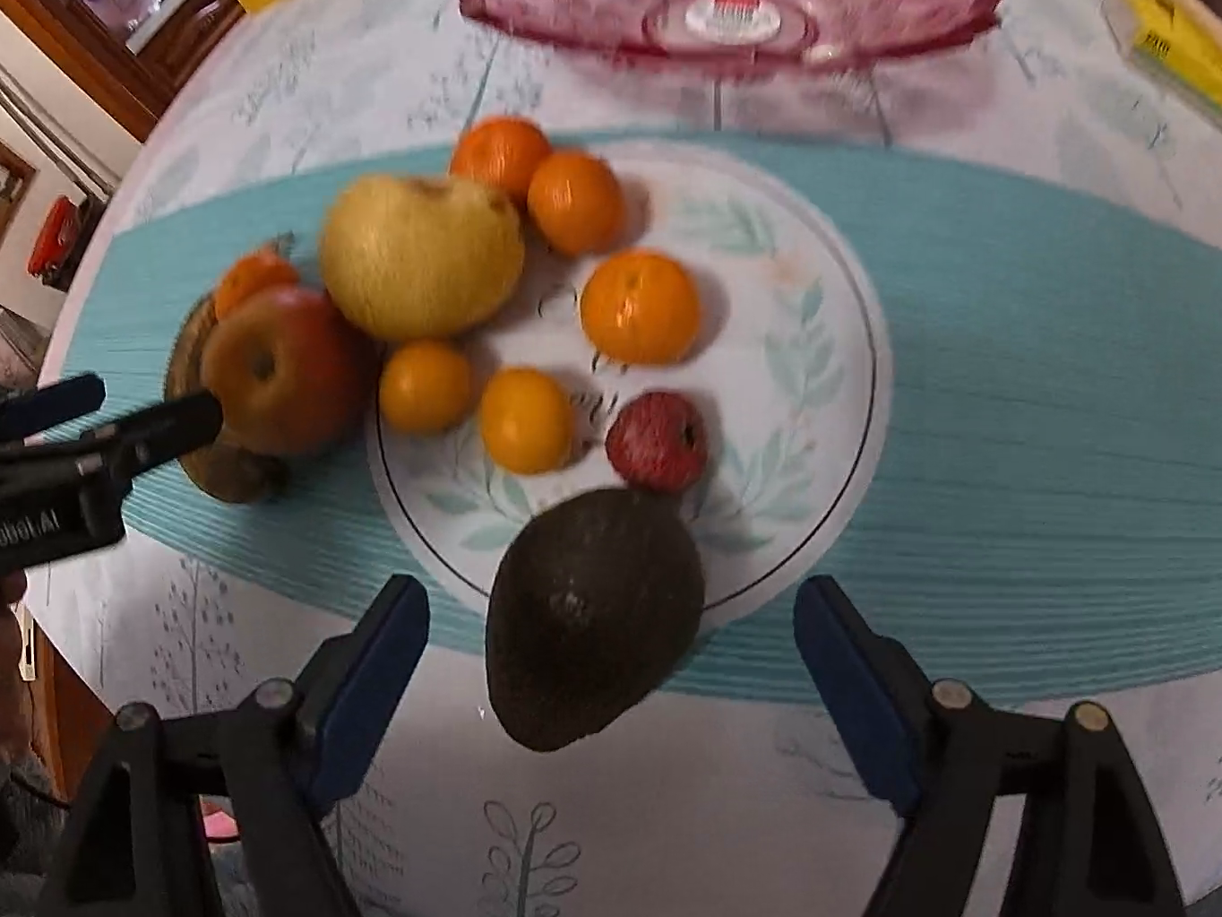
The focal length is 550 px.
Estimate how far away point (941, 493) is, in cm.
16.1
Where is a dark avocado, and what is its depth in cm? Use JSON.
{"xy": [597, 598], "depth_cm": 12.5}
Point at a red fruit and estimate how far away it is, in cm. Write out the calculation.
Location: (656, 444)
Edge pixels: (611, 428), (707, 452)
Apparent span = sqrt((707 - 611)^2 + (452 - 428)^2) = 99 px
True span ≈ 3.0 cm
Distance = focal length * true span / apparent span = 550 * 3.0 / 99 = 16.7 cm
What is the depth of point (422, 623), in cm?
10.9
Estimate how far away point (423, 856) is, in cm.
15.6
